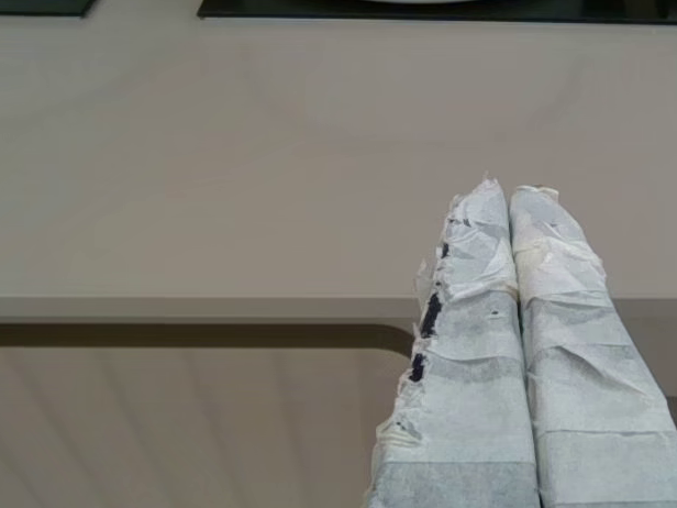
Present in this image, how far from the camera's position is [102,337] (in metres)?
0.370

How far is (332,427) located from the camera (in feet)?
1.322

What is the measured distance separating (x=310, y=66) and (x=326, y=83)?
23 millimetres

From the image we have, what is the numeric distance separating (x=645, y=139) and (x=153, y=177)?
0.944 feet

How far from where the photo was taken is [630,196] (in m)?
0.373

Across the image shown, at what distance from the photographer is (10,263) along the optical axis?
1.230 ft

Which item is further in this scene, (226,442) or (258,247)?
(226,442)

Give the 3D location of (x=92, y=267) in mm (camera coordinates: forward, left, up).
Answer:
(368, 117, -7)

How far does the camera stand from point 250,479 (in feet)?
1.476

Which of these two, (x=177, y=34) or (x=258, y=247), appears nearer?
(x=258, y=247)

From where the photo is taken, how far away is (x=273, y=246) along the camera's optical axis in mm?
366

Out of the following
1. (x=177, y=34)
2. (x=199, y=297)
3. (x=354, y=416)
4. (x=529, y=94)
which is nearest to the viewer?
(x=199, y=297)

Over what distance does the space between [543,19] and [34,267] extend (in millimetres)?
378

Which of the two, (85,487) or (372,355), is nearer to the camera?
(372,355)

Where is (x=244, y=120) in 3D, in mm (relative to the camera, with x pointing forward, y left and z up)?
(446, 55, 81)

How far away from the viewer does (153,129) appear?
17.59 inches

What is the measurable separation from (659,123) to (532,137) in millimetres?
84

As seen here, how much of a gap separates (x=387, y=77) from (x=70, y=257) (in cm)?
22.4

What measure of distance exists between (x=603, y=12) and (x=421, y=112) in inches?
7.68

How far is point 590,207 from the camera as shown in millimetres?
370

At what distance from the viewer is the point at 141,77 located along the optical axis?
48.7cm

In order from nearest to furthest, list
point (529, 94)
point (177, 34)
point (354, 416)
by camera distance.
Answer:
1. point (354, 416)
2. point (529, 94)
3. point (177, 34)

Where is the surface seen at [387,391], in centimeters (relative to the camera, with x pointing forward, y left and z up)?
(37.5, -2.7, -7.3)
